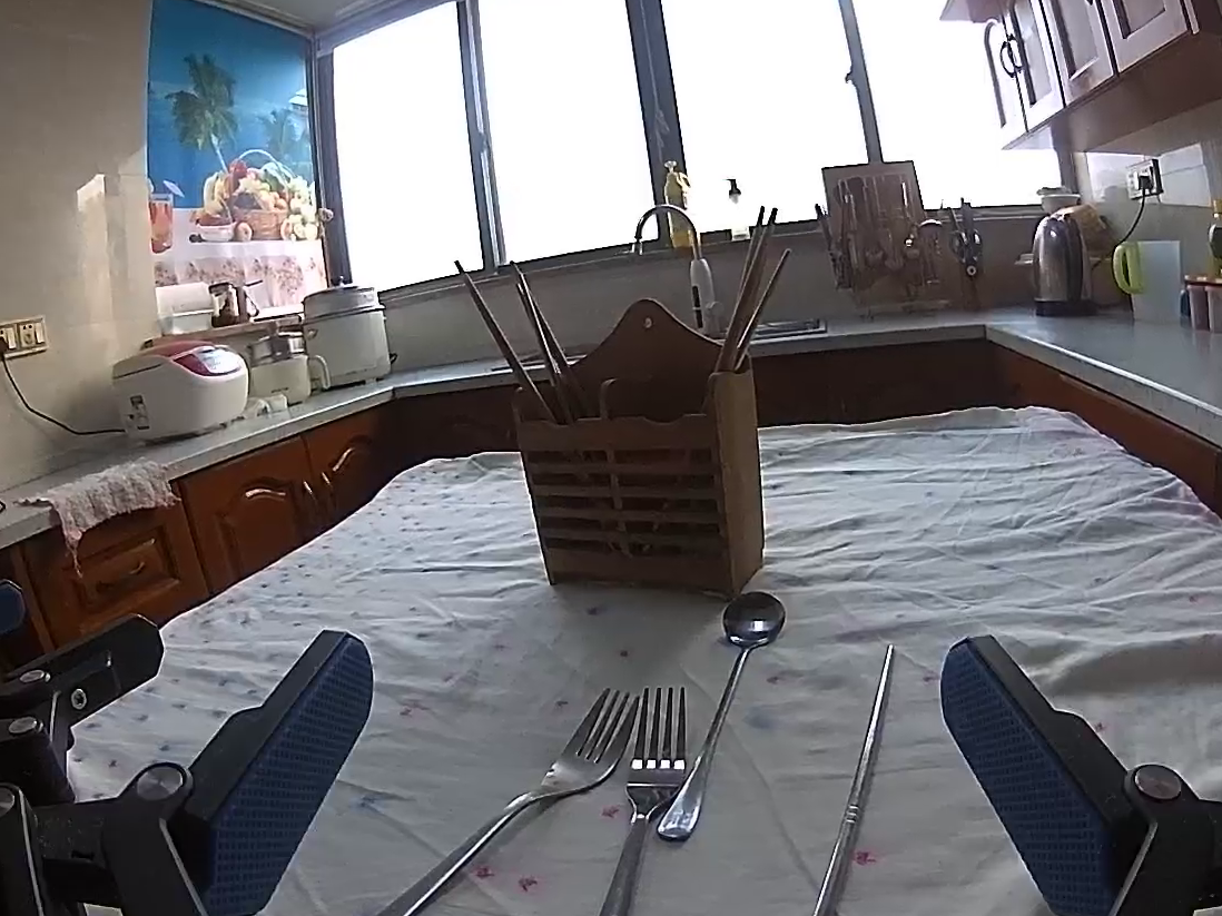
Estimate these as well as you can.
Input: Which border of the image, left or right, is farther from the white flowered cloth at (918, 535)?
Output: Left.
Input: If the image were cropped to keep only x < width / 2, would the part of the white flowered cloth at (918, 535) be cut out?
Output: Yes.
